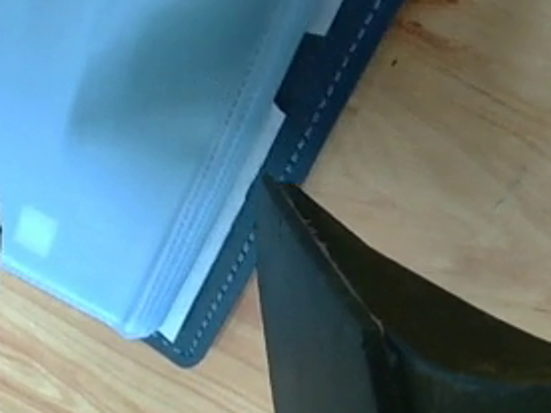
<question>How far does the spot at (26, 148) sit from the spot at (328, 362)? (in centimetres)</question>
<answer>9.6</answer>
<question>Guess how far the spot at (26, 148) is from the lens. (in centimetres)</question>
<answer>16.9</answer>
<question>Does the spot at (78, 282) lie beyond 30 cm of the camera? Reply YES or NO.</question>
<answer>NO</answer>
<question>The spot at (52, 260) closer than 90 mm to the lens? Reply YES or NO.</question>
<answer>NO</answer>
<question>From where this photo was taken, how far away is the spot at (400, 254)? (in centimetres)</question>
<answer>17.3</answer>
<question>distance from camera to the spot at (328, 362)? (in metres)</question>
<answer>0.095</answer>
